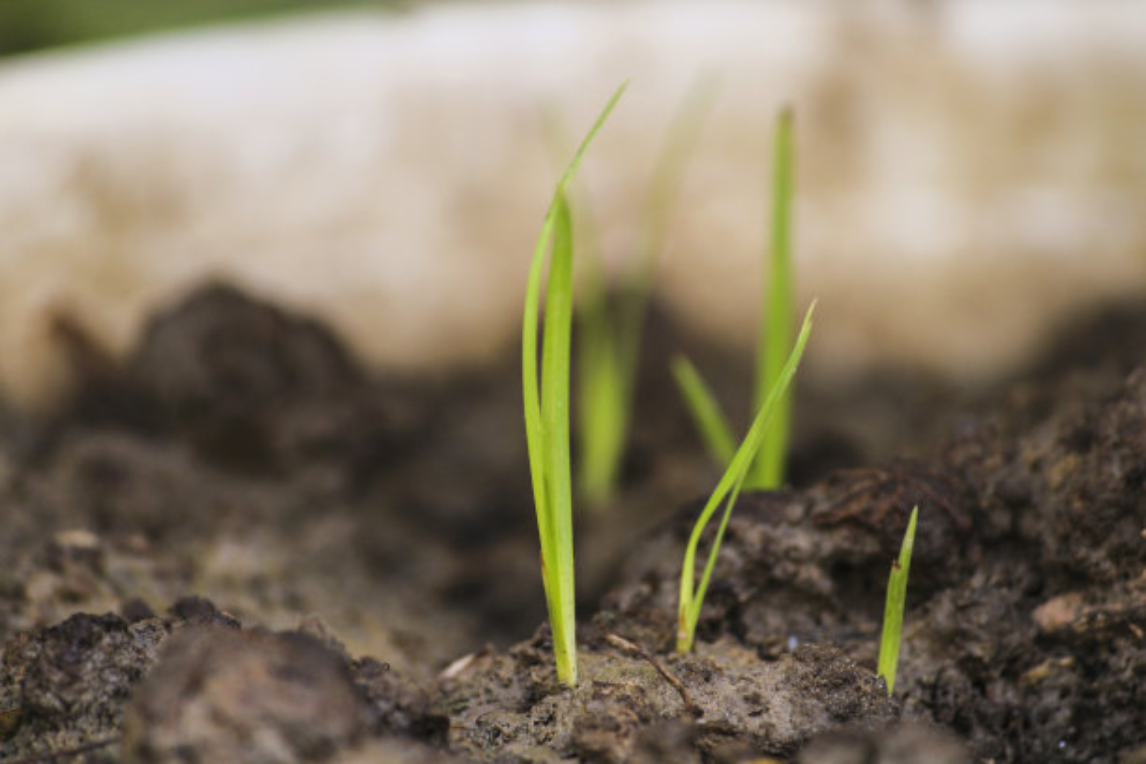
Q1. I'm curious how long the slender leaf blade @ column 776, row 315 is.
A1. 4.2 cm

Q2. Report the point-to-point distance between the slender leaf blade @ column 776, row 315 and the young sprout @ column 555, row 405.
A2. 4.1 cm

Q3. For a two-finger grasp, how wide is the slender leaf blade @ column 776, row 315?
A3. 0.3 cm

Q4. Which is nearer to the camera, would you say: the slender leaf blade @ column 776, row 315 or the young sprout @ column 555, row 405?
A4. The young sprout

Q5. Give me the longest visible dimension of the young sprout @ column 555, row 405.
A5. 5.3 cm

